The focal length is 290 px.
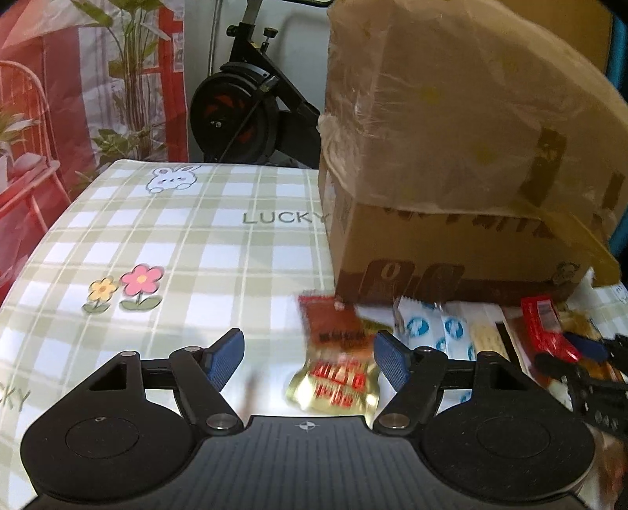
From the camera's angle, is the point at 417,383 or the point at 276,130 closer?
the point at 417,383

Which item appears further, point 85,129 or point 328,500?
point 85,129

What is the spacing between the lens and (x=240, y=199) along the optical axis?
1.070 feet

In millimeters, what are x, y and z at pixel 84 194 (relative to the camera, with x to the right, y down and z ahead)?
(-318, -103, 318)

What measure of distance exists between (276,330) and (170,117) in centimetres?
93.5

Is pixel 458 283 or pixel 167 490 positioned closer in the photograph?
pixel 167 490

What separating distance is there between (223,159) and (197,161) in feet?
0.59

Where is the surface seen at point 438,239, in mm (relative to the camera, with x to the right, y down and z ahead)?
(87, -18, 182)

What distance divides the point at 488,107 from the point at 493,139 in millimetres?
20

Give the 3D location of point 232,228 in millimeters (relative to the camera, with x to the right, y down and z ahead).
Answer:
(-76, -38, 287)

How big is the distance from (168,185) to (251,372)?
0.918 feet

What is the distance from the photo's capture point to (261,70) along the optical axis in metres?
0.92

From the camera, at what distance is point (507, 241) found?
182 mm

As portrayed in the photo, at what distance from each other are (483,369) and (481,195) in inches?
4.73

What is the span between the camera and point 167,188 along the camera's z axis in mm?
336

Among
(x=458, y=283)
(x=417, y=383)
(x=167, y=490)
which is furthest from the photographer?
(x=458, y=283)

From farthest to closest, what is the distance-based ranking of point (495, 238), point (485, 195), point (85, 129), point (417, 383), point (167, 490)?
1. point (85, 129)
2. point (495, 238)
3. point (485, 195)
4. point (417, 383)
5. point (167, 490)

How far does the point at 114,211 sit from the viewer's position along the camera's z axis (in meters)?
0.29

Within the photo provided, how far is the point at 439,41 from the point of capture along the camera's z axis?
96 mm

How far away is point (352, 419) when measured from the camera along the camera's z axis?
0.203 ft

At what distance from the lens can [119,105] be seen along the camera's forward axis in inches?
24.28

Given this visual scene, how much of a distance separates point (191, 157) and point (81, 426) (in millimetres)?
1472

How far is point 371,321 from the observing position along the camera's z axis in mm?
220
